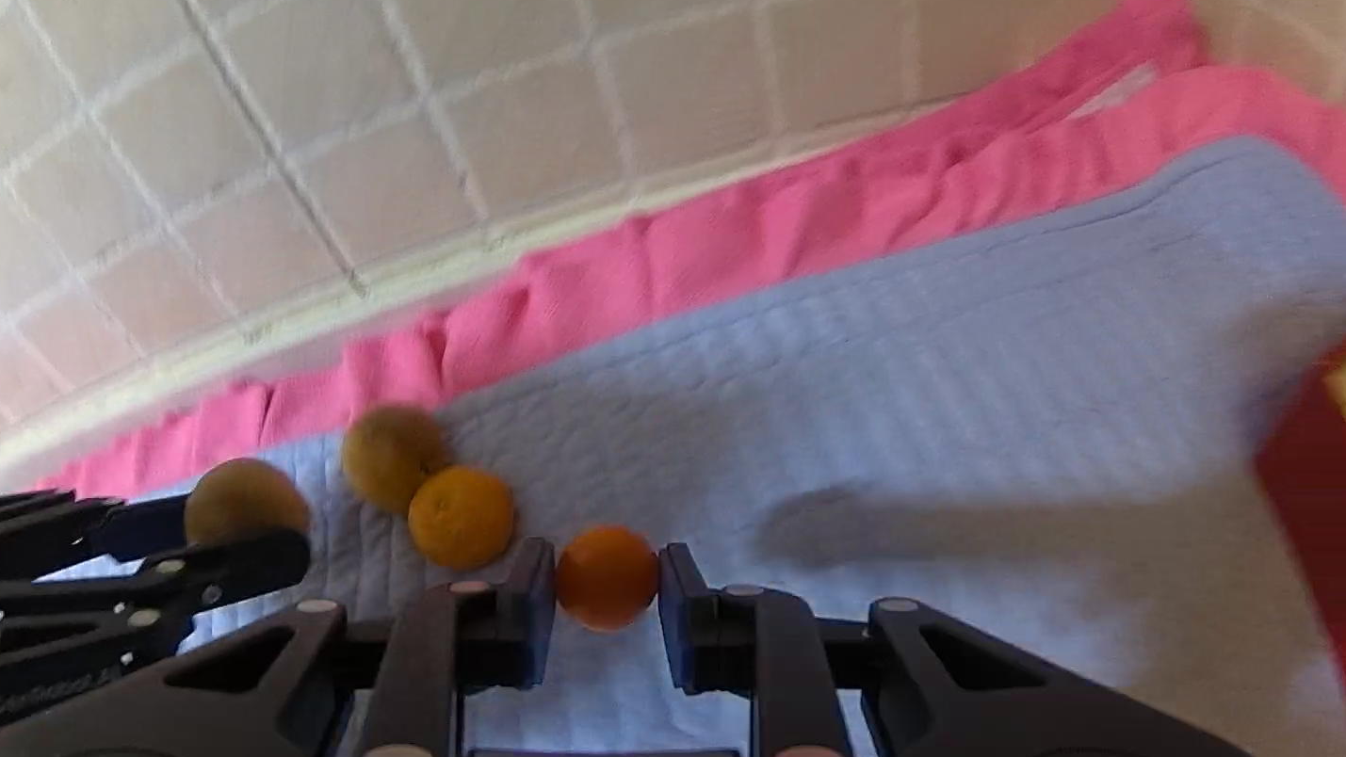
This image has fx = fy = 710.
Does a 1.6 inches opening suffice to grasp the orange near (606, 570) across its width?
Yep.
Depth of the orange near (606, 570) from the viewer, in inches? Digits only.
5.2
